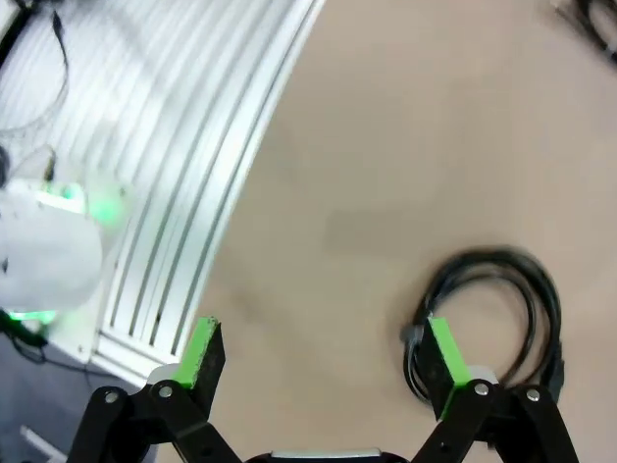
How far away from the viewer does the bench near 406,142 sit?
Along the camera's viewing axis, the bench near 406,142 is 25.2 centimeters out.
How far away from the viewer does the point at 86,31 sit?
Along the camera's viewing axis, the point at 86,31 is 42.0 centimeters out.
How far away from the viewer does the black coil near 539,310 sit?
Along the camera's viewing axis, the black coil near 539,310 is 24.0 centimeters out.
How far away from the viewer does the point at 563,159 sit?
Along the camera's viewing axis, the point at 563,159 is 25.1 centimeters out.
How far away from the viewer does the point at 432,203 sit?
Along the camera's viewing axis, the point at 432,203 is 24.7 centimeters out.
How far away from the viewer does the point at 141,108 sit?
Along the camera's viewing axis, the point at 141,108 is 40.7 centimeters out.
